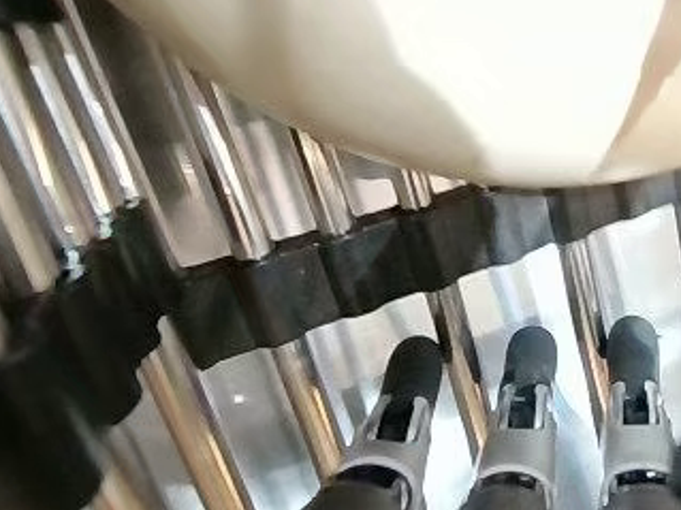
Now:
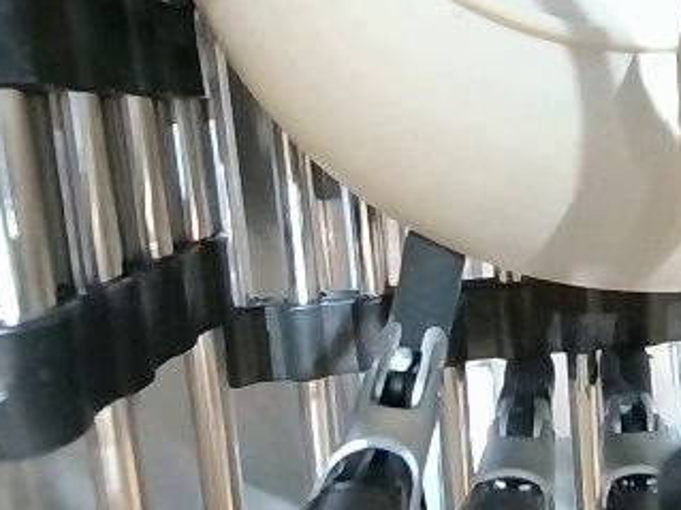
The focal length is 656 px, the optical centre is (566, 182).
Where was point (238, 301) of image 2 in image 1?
[176, 268]
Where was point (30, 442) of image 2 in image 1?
out of view
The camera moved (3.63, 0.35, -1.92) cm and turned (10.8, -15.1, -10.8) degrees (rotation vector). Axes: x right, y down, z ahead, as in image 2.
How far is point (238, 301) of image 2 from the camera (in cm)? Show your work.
Same point in image 1: (176, 268)
Lens distortion: small
Corrected for the turn = (176, 268) rotated by (-10.8, 15.1, 10.8) degrees = (355, 327)
Parallax in x = 355 - 238 = 117 px
Pixels from centre = 355 - 566 = -211 px
Depth = (focal length * move right - pixels from centre * move ahead) / parallax = (656 * 3.63 - (-211) * (-1.92)) / 117 = (2381.28 - 405.12) / 117 = 1976.16 / 117 = 16.9 cm
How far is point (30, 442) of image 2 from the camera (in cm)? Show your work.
Same point in image 1: out of view, so can't triangulate
Estimated depth ~ 10.4 cm
